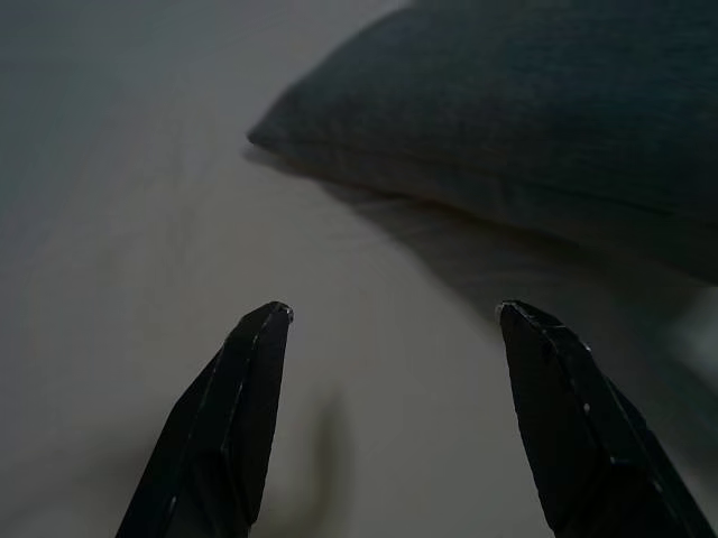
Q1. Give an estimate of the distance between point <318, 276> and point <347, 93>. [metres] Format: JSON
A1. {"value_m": 0.112}

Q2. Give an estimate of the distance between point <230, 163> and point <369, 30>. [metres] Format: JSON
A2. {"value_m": 0.146}

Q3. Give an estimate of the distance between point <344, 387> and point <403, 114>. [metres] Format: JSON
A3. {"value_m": 0.148}

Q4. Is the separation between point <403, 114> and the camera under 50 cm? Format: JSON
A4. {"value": true}

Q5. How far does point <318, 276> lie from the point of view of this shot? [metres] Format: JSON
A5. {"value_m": 0.289}

